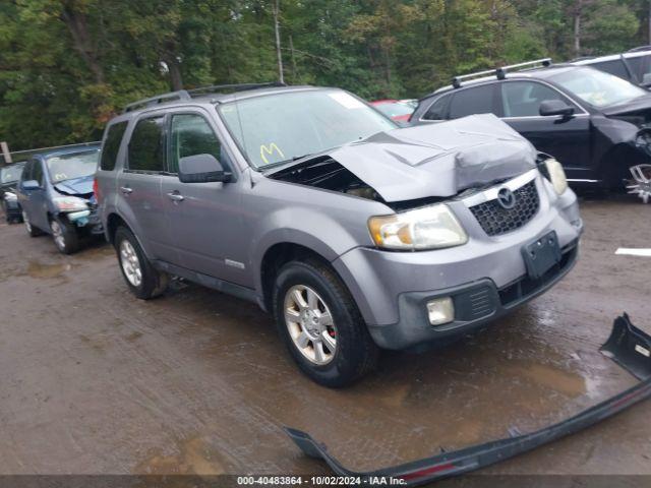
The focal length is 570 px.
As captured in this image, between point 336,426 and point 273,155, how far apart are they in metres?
1.96

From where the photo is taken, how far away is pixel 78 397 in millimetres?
4027

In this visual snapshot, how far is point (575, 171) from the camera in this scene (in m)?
7.14

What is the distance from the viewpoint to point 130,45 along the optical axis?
1864 centimetres

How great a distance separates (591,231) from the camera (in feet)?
20.5

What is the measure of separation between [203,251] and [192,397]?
1.16m

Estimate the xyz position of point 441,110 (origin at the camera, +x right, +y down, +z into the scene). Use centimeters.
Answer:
(171, -197, 844)

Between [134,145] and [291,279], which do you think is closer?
[291,279]

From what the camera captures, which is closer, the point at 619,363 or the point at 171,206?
the point at 619,363

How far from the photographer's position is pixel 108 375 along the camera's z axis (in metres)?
4.32

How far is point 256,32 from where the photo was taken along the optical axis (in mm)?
25625

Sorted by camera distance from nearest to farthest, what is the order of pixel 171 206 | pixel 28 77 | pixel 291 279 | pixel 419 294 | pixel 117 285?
pixel 419 294 < pixel 291 279 < pixel 171 206 < pixel 117 285 < pixel 28 77

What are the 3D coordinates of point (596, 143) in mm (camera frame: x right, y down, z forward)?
(3230, -1194, 6836)

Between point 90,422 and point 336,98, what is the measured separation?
314cm

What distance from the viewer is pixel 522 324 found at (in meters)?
4.16

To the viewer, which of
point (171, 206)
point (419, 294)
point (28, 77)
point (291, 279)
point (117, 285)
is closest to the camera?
point (419, 294)

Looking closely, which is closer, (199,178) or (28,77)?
(199,178)

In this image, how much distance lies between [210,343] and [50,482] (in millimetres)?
1735

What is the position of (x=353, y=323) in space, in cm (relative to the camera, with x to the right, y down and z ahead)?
(16, 45, 325)

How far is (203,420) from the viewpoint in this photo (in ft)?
11.5

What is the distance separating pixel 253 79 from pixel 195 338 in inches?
815

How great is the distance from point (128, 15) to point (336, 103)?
14.4 m

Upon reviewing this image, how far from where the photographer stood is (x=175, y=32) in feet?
61.1
